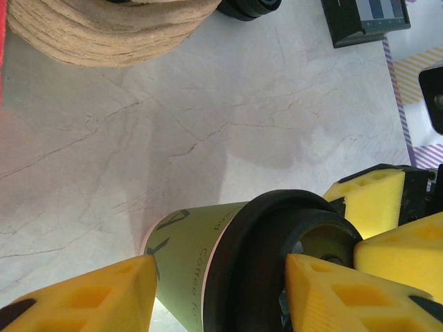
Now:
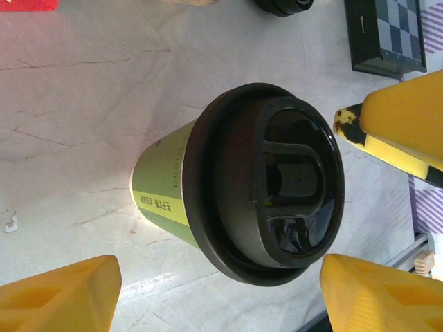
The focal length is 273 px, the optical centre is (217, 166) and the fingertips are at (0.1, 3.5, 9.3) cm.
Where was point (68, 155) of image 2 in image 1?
[61, 259]
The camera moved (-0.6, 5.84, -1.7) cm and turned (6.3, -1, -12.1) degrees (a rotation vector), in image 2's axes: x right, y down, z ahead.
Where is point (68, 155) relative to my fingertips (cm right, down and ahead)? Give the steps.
Same point in image 1: (61, 259)
Lens distortion: small
Without the rotation = (61, 259) rotated by (-6.3, 1, 12.1) degrees = (42, 256)
Parallax in y = 256 - 155 = 101 px
Pixels from centre = 256 - 166 = 90 px
Depth = (focal length × move down - pixels from centre × move ahead) / parallax = (273 × 5.84 - 90 × (-1.7)) / 101 = (1594.32 - (-153)) / 101 = 1747.32 / 101 = 17.3 cm
Right of the camera = (x - centre x) × depth / focal length = (68 - 217) × 17.3 / 273 = -9.4 cm
Down from the camera = (y - centre y) × depth / focal length = (155 - 166) × 17.3 / 273 = -0.7 cm
From the fingertips = (right, down, depth) - fingertips = (-9.4, -0.7, 17.3) - (0.1, 3.5, 9.3) = (-9.5, -4.2, 8.0) cm
Is that point where the fingertips would close? no
